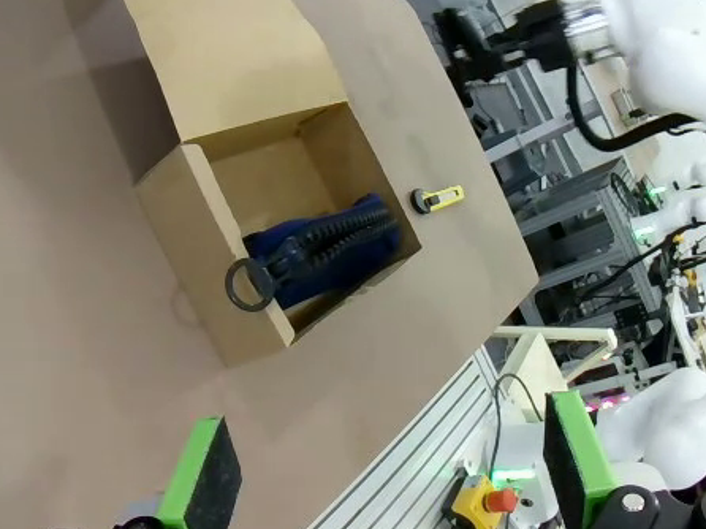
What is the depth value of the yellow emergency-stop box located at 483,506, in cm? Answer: around 82.2 cm
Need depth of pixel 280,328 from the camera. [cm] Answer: around 44.9 cm
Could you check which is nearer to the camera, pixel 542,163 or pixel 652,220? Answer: pixel 652,220
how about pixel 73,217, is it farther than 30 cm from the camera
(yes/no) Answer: yes
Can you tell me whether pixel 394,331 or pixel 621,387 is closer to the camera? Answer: pixel 394,331
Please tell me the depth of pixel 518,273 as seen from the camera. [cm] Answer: around 97.7 cm
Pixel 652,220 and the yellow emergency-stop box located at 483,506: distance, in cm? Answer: around 187.4 cm
